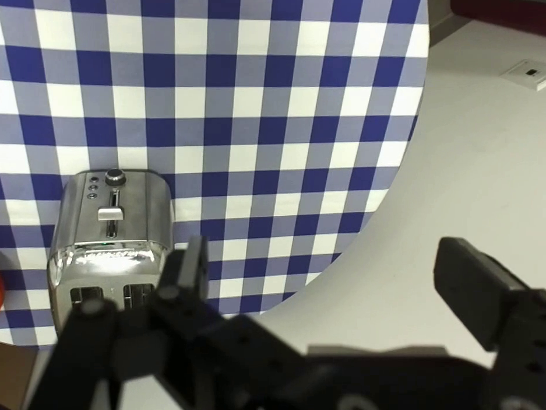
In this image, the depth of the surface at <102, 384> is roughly 8.2 cm.
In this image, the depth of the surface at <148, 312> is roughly 10.9 cm.
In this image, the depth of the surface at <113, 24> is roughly 50.3 cm.
